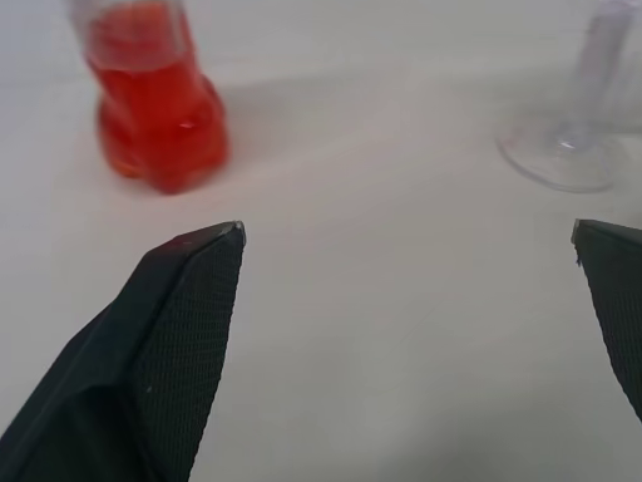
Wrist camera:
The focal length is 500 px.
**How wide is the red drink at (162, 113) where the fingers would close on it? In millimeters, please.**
around 50 mm

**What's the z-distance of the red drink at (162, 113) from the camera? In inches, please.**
around 8.4 in

